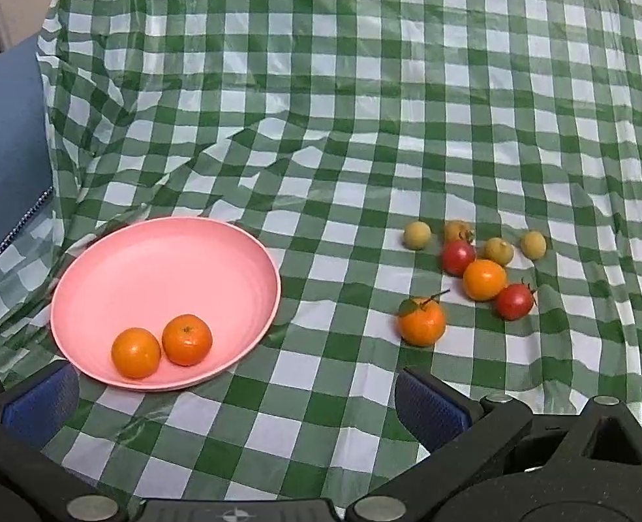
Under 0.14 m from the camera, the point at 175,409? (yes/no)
no
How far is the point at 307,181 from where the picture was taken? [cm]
The camera is 54.5 cm from the point at 307,181.
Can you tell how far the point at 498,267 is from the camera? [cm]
The depth is 41.4 cm.
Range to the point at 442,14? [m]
About 0.599 m from the camera.
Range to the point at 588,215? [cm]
Its depth is about 49.6 cm.
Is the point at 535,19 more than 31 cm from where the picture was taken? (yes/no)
yes
